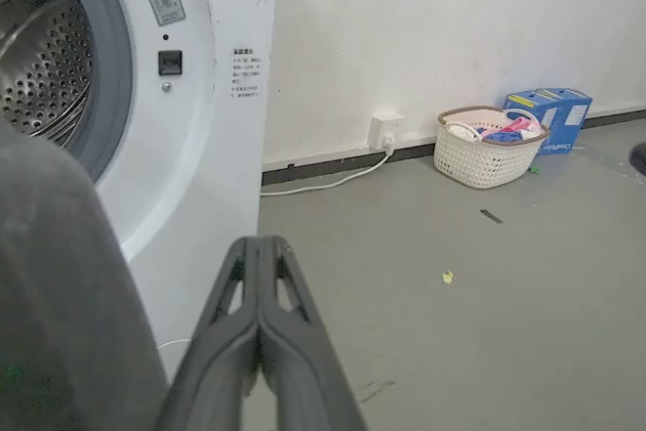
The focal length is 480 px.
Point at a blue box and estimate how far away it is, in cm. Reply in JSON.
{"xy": [555, 104], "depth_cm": 141.4}
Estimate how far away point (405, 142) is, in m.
1.388
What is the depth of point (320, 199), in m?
1.207
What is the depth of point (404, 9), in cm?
114.7
